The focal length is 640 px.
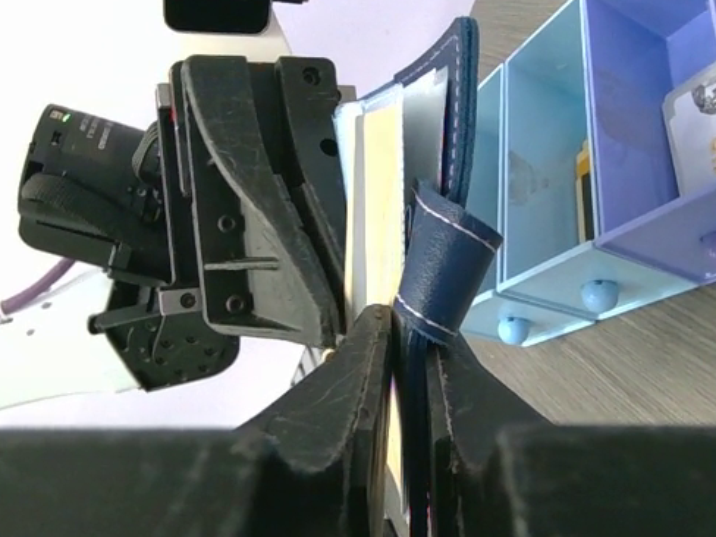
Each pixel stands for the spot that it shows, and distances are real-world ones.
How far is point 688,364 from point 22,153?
2.150 feet

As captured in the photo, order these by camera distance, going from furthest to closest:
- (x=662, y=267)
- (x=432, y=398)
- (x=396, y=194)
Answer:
(x=662, y=267)
(x=396, y=194)
(x=432, y=398)

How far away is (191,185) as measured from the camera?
0.23 meters

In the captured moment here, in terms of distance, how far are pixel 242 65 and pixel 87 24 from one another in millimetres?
503

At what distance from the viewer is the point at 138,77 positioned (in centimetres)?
67.9

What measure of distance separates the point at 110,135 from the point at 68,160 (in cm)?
2.3

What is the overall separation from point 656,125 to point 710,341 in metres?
0.12

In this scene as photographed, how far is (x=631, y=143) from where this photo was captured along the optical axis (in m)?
0.31

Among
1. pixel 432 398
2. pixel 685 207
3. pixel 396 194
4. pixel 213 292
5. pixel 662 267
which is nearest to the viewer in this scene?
pixel 432 398

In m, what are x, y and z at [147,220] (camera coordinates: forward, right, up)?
(0.318, -0.101, 0.023)

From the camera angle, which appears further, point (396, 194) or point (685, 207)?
point (685, 207)

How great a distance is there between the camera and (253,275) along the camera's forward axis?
0.22 meters

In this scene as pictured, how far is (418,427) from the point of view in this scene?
0.11 meters

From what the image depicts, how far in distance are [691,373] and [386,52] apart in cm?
53.4

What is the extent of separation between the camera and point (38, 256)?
2.382ft

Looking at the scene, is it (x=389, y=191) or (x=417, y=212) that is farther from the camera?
(x=389, y=191)

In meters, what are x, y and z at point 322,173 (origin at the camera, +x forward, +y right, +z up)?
(0.219, -0.012, 0.033)

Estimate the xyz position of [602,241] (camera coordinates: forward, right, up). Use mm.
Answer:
(276, 110, 12)

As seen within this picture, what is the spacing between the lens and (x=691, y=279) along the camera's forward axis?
0.30 m

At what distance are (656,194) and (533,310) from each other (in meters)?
0.10

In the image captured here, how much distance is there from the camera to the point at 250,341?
84.4 centimetres

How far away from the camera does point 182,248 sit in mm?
250

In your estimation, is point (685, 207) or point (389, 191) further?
point (685, 207)
